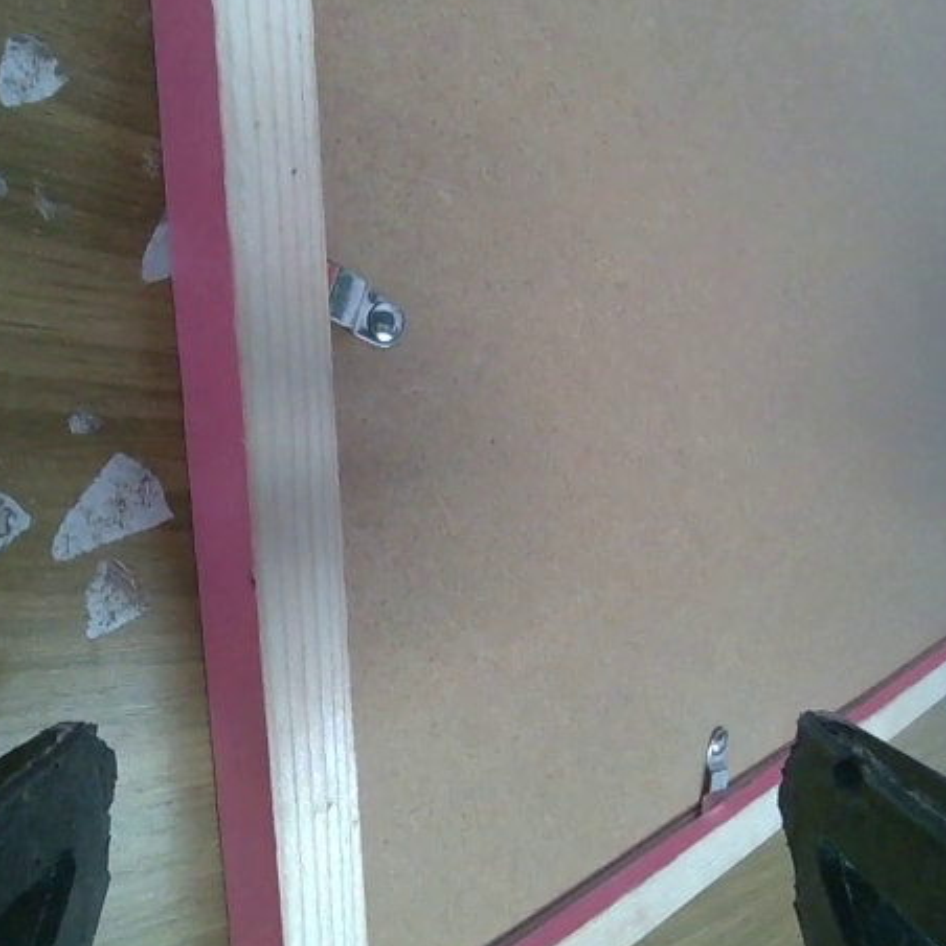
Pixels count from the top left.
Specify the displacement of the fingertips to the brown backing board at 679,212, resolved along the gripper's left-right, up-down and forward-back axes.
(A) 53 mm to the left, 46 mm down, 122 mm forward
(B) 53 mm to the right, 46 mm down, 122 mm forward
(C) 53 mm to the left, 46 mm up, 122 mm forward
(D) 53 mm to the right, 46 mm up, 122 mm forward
(D) 53 mm to the right, 46 mm up, 122 mm forward
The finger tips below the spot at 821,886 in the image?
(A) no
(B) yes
(A) no
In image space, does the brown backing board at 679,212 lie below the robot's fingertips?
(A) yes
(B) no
(B) no
